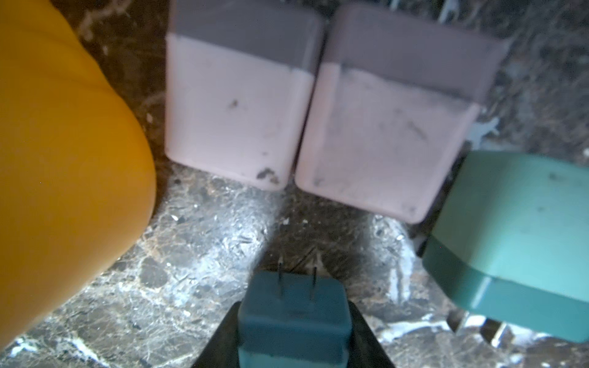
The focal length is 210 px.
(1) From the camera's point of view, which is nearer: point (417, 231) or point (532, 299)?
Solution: Point (532, 299) is nearer the lens.
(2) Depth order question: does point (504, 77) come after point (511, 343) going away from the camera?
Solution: No
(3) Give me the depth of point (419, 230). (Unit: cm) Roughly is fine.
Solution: I'd estimate 8 centimetres.
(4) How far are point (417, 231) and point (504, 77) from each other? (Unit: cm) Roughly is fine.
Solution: approx 6 centimetres
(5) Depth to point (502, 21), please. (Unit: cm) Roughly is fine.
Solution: Around 6 centimetres.
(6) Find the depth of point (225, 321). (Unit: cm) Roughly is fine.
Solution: 8 centimetres from the camera.
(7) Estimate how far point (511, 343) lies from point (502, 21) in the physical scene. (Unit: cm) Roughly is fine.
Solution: About 12 centimetres.
